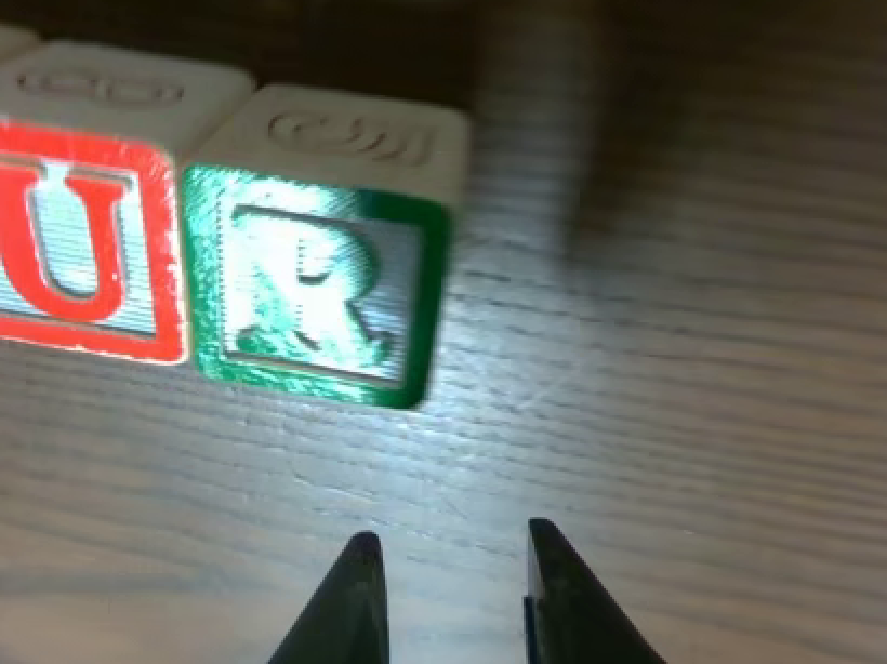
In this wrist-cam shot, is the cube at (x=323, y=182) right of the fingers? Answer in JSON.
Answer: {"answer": false}
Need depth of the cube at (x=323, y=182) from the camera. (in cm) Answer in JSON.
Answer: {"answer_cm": 7.3}
